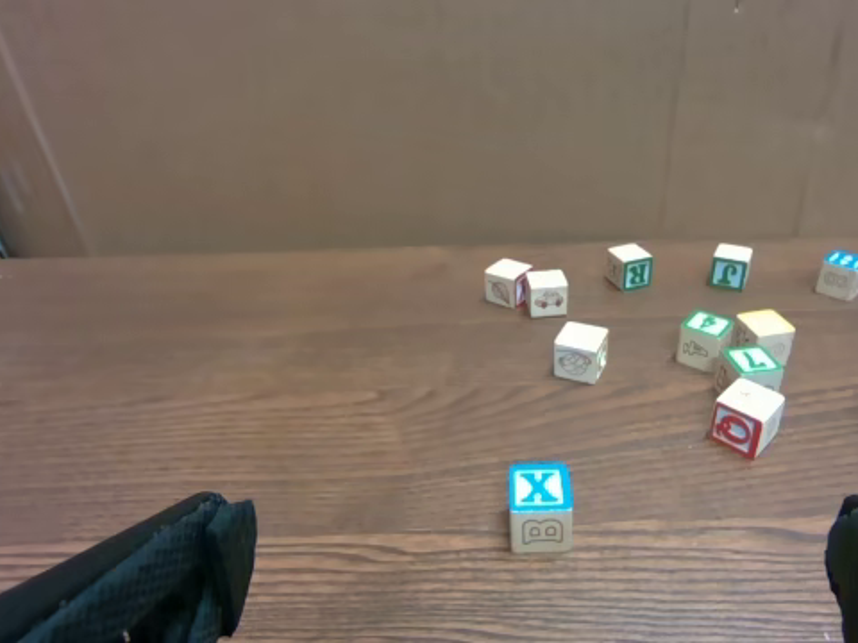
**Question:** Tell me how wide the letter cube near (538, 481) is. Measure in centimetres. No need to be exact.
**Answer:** Edge to edge, the letter cube near (538, 481) spans 3 cm.

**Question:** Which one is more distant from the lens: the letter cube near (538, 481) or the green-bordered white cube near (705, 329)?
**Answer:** Between the letter cube near (538, 481) and the green-bordered white cube near (705, 329), the one lying at greater depth is the green-bordered white cube.

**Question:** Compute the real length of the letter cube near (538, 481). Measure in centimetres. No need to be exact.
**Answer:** Tip to tip, the letter cube near (538, 481) measures about 4 cm.

